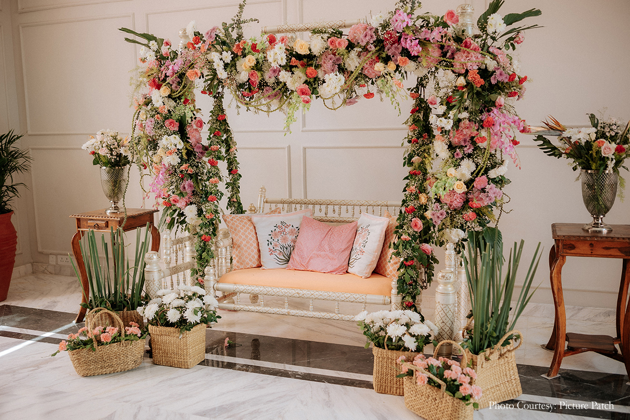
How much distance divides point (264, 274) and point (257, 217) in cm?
55

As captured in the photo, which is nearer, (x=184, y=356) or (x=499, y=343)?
(x=499, y=343)

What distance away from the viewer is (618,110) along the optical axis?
12.6ft

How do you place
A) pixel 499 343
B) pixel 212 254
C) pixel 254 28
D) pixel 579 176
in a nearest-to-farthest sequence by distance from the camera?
pixel 499 343 < pixel 579 176 < pixel 212 254 < pixel 254 28

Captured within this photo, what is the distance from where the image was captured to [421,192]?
314cm

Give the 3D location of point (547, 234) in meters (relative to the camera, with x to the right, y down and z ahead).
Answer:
(2.02, 0.22, 4.11)

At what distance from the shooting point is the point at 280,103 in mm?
3396

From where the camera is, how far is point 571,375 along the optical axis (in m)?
3.09

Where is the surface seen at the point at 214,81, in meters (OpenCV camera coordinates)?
(-0.74, -0.95, 3.48)

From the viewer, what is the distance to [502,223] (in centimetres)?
416

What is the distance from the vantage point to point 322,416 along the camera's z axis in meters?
2.64

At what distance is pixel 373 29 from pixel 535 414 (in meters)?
2.44

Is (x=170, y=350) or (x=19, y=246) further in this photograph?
(x=19, y=246)

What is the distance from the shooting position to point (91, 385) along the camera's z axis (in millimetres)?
3023

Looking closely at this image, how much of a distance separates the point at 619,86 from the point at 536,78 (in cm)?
63

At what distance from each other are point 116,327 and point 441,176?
2.39m

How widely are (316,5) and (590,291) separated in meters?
3.53

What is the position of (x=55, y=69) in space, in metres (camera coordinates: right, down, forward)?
(-2.96, -1.60, 5.38)

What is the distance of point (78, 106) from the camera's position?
5352mm

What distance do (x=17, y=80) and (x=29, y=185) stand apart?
1233mm

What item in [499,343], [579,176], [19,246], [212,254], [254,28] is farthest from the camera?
[19,246]

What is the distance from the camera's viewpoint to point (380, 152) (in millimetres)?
4406

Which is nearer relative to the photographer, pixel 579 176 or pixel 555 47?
pixel 579 176
